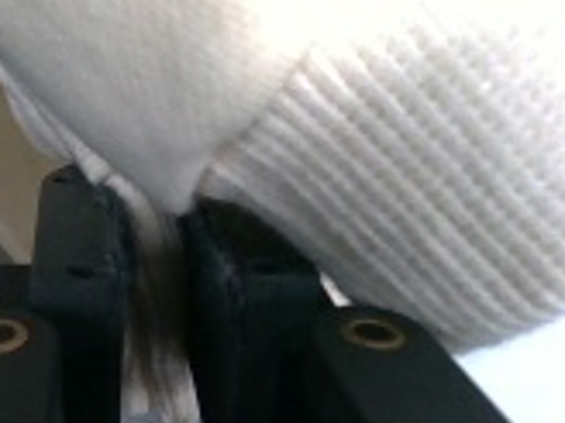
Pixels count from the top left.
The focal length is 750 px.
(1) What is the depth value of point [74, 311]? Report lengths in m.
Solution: 0.079 m
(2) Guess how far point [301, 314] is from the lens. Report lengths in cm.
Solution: 8.6 cm
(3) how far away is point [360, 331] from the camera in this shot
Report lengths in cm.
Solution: 8.4 cm
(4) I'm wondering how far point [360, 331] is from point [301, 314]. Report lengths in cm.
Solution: 0.7 cm
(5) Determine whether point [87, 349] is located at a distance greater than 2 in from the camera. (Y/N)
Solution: Y
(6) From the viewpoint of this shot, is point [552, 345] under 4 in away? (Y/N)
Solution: N
